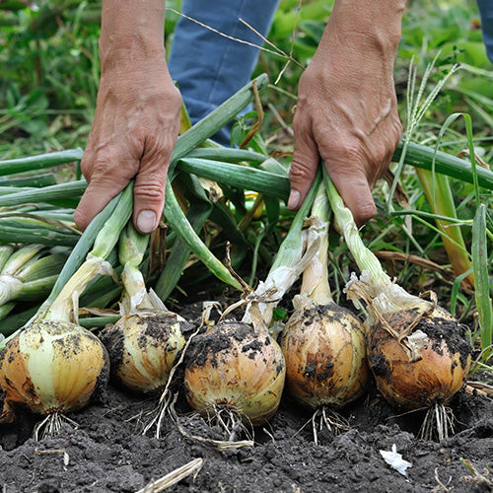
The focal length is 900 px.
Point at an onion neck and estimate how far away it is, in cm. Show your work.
Location: (320, 258)
Endpoints: (316, 304), (320, 183)
Span in pixels = √((320 - 316)² + (304 - 183)²) = 121 px
True span ≈ 9.9 cm
Distance = focal length × true span / span in pixels = 900 × 9.9 / 121 = 73.6 cm
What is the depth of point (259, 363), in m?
0.647
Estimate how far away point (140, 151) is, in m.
0.777
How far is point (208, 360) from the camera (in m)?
0.650
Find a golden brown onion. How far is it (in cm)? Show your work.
Location: (324, 356)
Endpoints: (319, 305), (330, 405)
Span in pixels = √((330 - 319)² + (405 - 305)²) = 101 px
True span ≈ 7.6 cm
Distance = focal length × true span / span in pixels = 900 × 7.6 / 101 = 67.7 cm
